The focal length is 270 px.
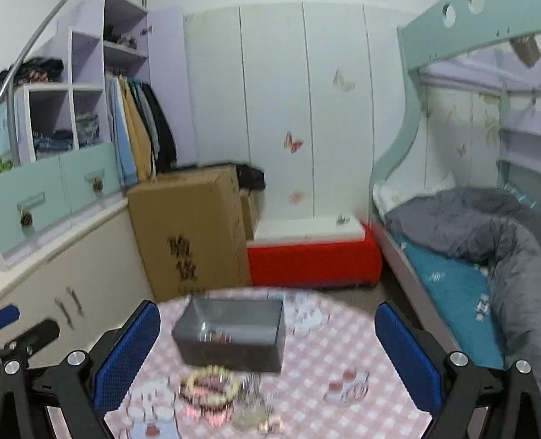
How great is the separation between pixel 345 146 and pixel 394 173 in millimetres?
374

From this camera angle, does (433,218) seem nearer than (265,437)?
No

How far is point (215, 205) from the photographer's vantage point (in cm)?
101.9

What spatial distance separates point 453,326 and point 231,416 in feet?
2.469

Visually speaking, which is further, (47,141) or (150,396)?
(47,141)

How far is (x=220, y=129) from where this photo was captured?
1.602 m

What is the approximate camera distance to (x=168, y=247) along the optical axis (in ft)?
3.626

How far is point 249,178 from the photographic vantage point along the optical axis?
1436mm

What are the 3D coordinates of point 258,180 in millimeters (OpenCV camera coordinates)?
(-70, -224, 1514)

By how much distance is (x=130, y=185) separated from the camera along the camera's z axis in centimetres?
118.5

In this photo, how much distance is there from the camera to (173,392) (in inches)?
11.36

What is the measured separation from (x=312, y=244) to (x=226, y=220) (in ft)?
1.887

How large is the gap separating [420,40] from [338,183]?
41.44 inches

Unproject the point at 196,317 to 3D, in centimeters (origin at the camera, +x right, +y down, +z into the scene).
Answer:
(-11.7, 15.4, 39.3)

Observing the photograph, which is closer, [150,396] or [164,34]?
[150,396]

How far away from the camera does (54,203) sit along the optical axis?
73.6 cm

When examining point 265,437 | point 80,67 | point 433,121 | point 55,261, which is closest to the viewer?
point 265,437

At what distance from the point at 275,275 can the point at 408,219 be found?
2.639 feet

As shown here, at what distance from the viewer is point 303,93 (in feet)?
4.878

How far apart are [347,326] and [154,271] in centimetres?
102.4

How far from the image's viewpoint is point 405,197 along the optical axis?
58.36 inches

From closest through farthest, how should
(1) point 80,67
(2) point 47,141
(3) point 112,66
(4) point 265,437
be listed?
(4) point 265,437 → (2) point 47,141 → (1) point 80,67 → (3) point 112,66

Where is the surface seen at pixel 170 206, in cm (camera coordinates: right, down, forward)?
(-40.6, -5.6, 102.9)
